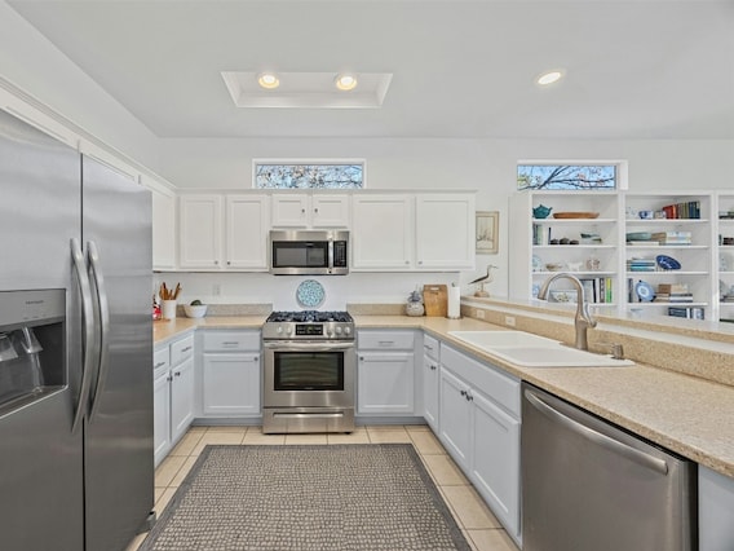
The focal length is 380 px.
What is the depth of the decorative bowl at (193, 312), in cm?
362.9
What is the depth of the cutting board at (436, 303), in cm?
375.4
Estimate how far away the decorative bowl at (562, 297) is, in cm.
386.5
